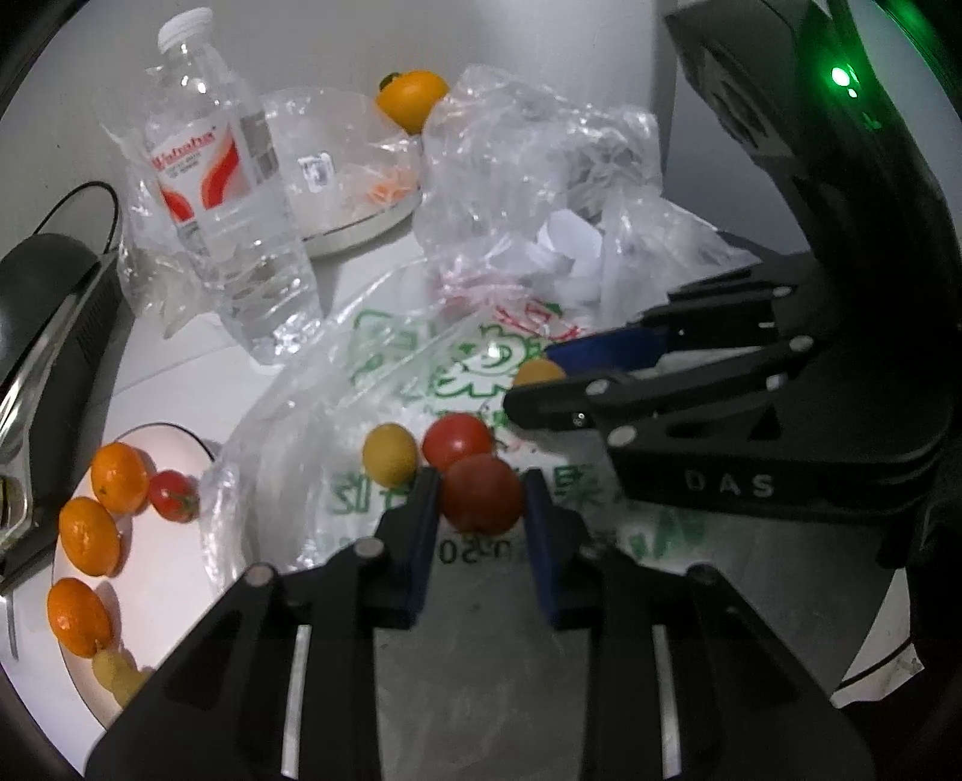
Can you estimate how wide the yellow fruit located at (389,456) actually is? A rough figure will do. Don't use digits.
Two centimetres
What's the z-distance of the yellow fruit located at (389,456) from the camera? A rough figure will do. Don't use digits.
Fourteen centimetres
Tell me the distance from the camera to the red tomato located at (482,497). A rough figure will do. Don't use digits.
Eleven centimetres
